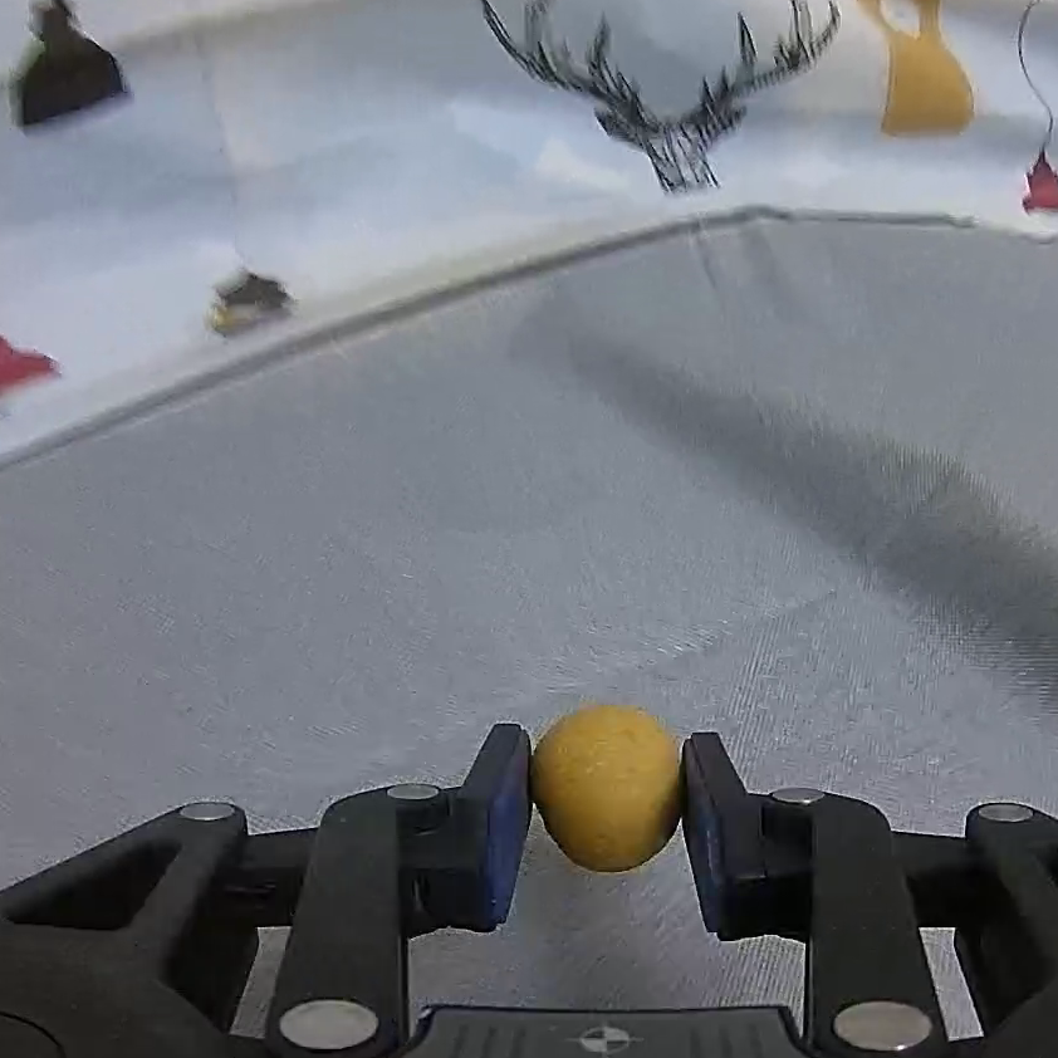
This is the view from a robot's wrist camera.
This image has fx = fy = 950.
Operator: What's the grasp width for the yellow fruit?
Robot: 20 millimetres
